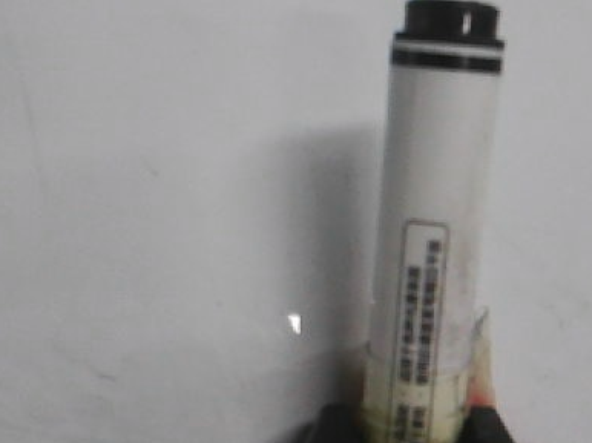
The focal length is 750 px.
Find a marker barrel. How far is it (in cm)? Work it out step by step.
Pixel: (434, 295)
Edges: (369, 320), (474, 329)
Size in pixels = √((474 - 369)² + (329 - 320)²) = 105 px
Physical size ≈ 1.5 cm
Distance from the camera = focal length × physical size / size in pixels = 750 × 1.5 / 105 = 10.7 cm
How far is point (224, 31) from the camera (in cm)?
12.0
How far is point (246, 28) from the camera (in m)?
0.12
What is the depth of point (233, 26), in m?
0.12
